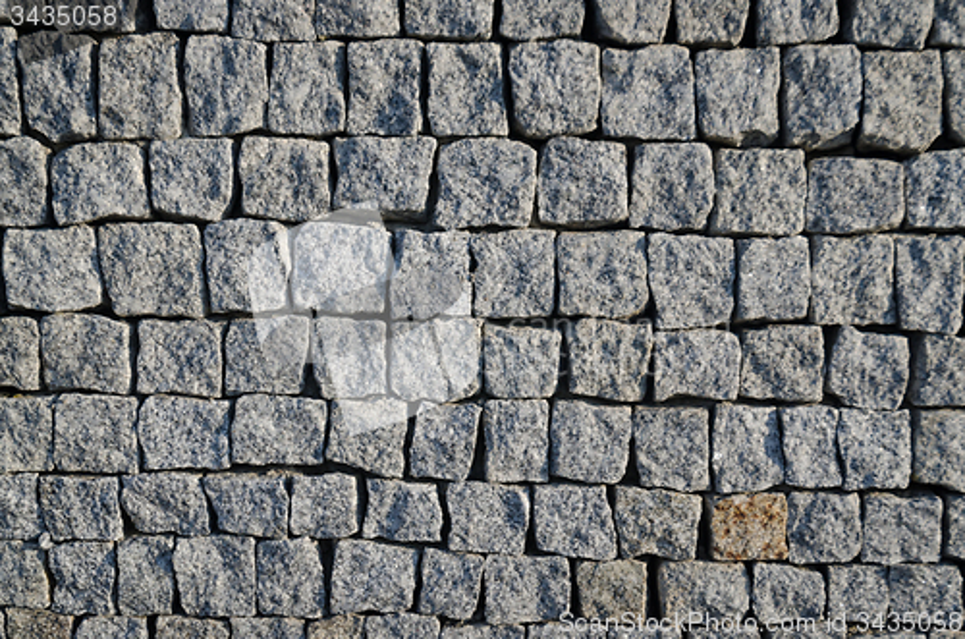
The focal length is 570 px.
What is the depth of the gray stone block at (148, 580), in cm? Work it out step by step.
Opposite edges: (145, 536), (145, 614)
True span ≈ 38.3 cm
Span in the image = 614 - 536 = 78 px
Distance from the camera = focal length × true span / span in the image = 570 × 38.3 / 78 = 279.9 cm
